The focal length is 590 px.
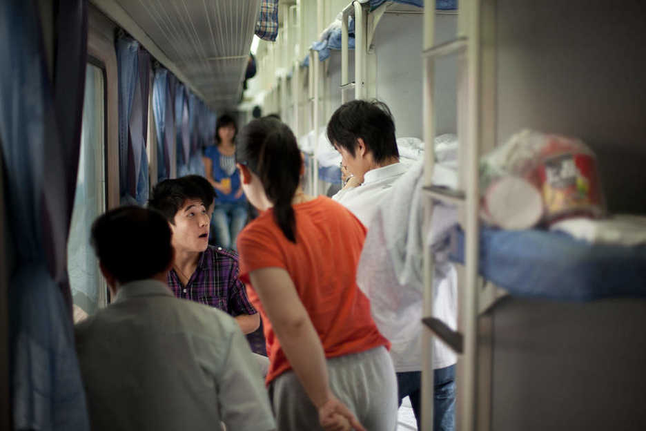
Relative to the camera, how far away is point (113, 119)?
3598mm

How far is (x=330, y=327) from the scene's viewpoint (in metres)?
1.88

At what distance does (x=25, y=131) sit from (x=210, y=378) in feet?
2.85

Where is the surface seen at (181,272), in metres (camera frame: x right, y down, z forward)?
(-0.66, 0.27, 2.78)

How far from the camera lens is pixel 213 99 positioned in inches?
480

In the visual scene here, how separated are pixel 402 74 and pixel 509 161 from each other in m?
2.84

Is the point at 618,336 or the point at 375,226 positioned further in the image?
the point at 375,226

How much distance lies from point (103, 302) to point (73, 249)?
1.42 feet

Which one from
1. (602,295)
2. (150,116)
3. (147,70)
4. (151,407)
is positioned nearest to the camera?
(602,295)

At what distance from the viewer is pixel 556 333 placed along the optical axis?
1.88m

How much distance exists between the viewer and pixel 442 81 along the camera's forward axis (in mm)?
4086

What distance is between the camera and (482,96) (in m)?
1.69

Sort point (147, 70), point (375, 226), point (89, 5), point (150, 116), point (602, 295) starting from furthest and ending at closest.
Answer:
point (150, 116)
point (147, 70)
point (89, 5)
point (375, 226)
point (602, 295)

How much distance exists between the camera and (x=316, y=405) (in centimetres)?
176

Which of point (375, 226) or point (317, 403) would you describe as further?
point (375, 226)

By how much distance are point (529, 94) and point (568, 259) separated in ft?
2.00

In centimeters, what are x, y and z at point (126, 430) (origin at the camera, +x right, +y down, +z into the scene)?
(-57, 62, 171)

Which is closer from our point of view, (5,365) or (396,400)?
(5,365)

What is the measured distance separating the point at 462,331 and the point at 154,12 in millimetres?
2819

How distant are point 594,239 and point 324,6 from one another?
15.0ft

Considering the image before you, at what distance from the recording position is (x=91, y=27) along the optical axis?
312 cm

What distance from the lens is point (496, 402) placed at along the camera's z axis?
1.90 metres

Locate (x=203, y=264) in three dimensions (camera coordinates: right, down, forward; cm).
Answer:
(-56, 23, 280)
